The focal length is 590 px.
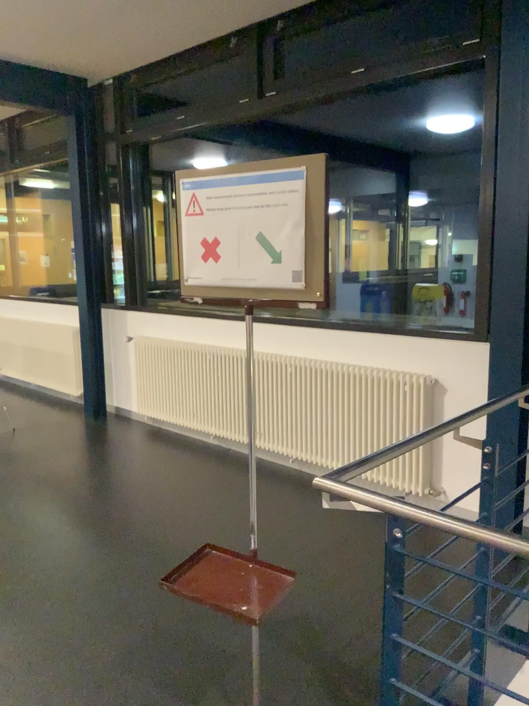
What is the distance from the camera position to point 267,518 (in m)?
3.53

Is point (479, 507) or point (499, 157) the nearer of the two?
point (479, 507)

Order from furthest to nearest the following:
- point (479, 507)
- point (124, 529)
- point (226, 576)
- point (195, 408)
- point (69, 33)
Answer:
point (195, 408) → point (69, 33) → point (124, 529) → point (479, 507) → point (226, 576)

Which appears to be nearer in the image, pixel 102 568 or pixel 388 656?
pixel 388 656

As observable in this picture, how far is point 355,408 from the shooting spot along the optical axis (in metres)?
3.88

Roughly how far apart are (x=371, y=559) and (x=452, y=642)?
90cm

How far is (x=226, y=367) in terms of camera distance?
4676 mm

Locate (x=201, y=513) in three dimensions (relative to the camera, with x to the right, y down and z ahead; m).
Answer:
(-0.38, 1.03, 3.61)

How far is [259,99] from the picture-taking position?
171 inches

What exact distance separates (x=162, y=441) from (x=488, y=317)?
112 inches

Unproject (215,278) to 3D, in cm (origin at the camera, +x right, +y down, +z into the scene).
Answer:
(-14, -19, 166)

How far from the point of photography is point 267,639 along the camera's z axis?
241cm

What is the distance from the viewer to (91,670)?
2.25 meters

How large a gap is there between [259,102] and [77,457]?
3.02m

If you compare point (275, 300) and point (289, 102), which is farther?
point (289, 102)

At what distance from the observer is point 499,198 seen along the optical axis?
3.03 metres

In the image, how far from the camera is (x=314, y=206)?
1447 mm

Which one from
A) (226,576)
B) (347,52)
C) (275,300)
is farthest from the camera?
(347,52)

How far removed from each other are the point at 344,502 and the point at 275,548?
178 centimetres

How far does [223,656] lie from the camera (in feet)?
7.55

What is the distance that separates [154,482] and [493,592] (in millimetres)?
2446

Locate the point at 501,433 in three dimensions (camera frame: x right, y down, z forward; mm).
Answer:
(804, 296, 1987)

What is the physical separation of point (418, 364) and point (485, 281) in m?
0.63
